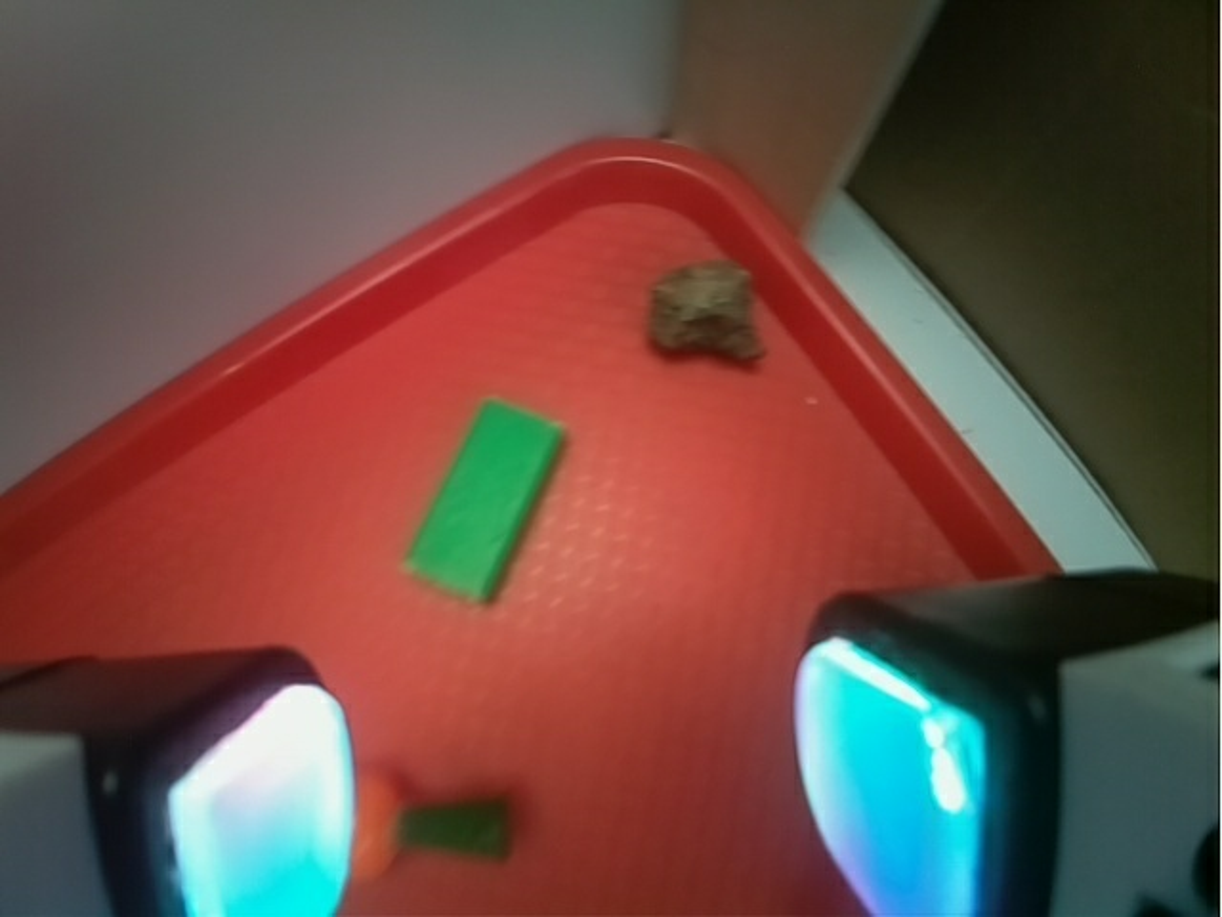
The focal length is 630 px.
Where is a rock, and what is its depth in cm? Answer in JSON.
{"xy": [703, 314], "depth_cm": 19.6}
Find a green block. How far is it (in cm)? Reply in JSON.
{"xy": [484, 499], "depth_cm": 19.9}
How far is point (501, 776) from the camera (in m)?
0.193
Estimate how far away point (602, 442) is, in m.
0.215
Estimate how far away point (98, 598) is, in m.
0.211
